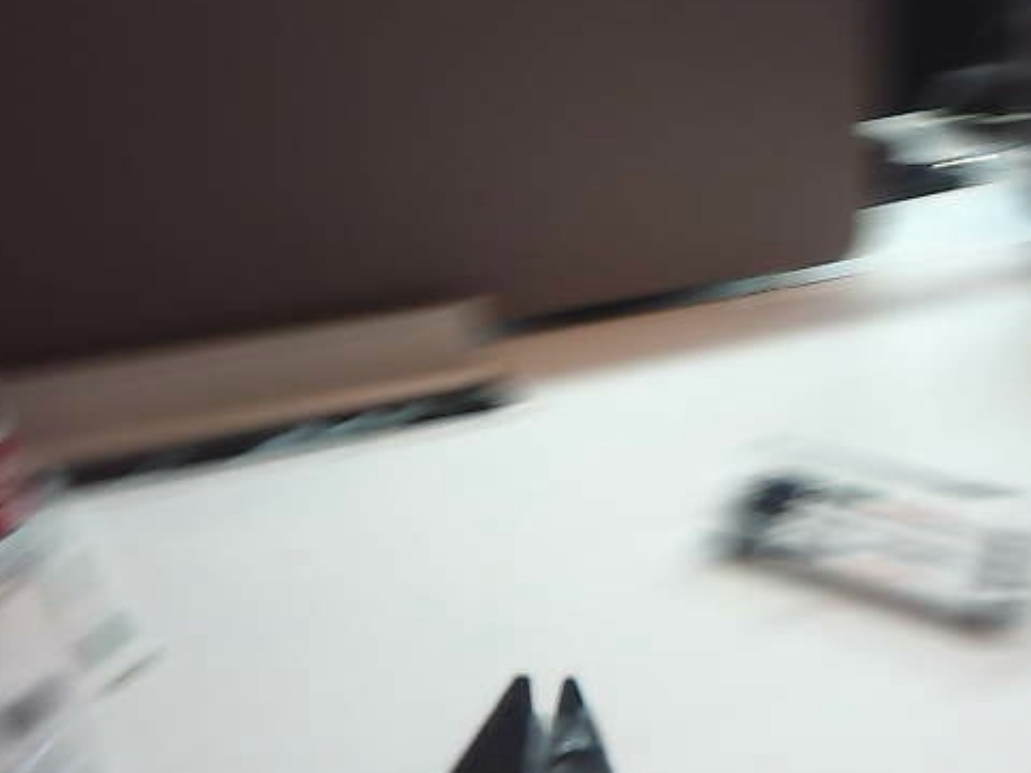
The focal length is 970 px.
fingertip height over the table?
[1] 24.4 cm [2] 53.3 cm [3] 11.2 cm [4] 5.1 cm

1

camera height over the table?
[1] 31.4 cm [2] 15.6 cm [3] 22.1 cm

1

